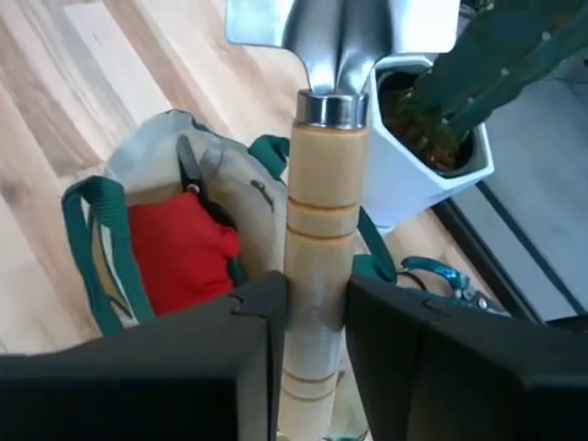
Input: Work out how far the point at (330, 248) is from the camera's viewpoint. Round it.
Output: 9 cm
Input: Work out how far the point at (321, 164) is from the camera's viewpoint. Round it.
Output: 9 cm
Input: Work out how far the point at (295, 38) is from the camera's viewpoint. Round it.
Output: 8 cm
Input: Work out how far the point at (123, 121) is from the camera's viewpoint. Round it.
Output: 38 cm
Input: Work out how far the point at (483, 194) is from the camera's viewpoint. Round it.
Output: 197 cm
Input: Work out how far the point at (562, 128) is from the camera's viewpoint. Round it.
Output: 254 cm
